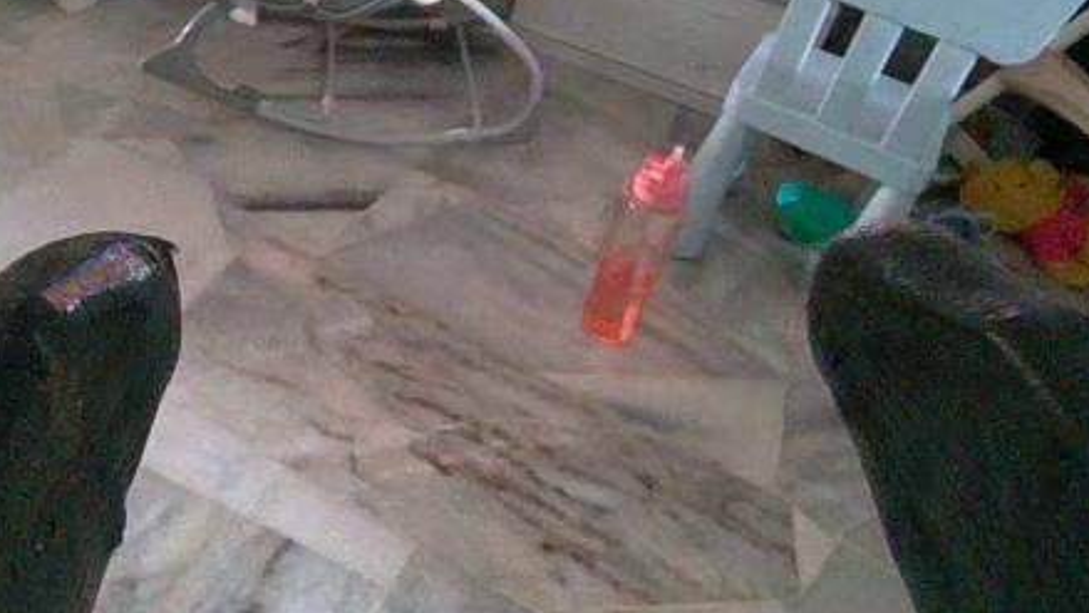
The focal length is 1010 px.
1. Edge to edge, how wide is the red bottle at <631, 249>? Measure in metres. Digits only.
0.075
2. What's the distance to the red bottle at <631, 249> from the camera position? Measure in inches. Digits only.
49.0
